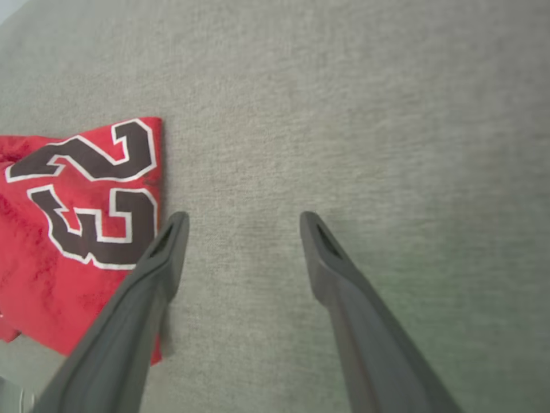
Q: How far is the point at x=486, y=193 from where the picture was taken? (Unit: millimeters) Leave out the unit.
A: 111
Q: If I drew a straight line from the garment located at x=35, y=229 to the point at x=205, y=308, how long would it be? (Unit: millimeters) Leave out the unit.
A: 117
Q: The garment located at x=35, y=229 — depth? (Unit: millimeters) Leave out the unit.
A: 153
